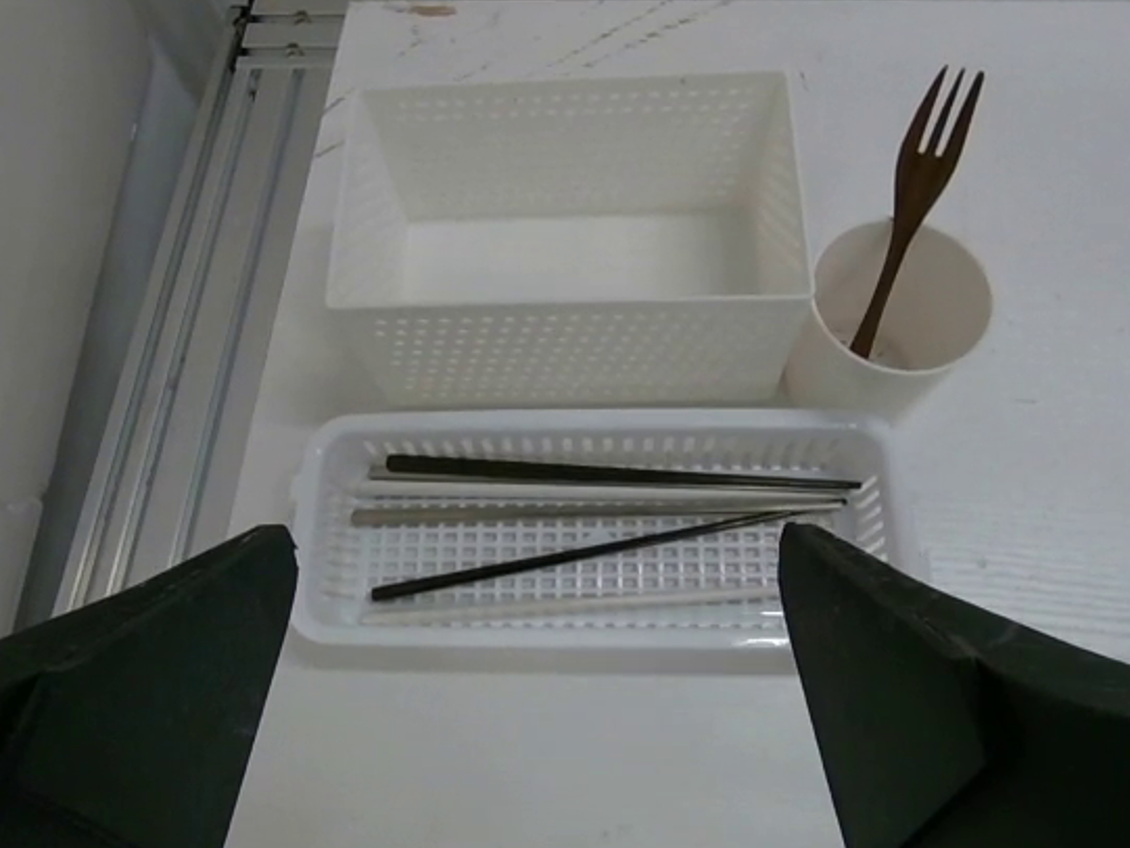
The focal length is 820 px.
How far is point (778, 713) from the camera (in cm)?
36.0
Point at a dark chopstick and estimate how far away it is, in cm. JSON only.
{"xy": [404, 587], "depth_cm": 38.1}
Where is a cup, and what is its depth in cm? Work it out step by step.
Pixel: (938, 314)
Edges: (867, 410), (923, 226)
Span in the image = √((923 - 867)² + (410 - 226)²) = 192 px
Real span ≈ 8.3 cm
Depth = focal length × real span / span in the image = 820 × 8.3 / 192 = 35.4 cm
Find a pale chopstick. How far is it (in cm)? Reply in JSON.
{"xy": [669, 598], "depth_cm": 37.3}
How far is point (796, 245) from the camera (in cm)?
34.6
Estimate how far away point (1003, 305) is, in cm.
42.5
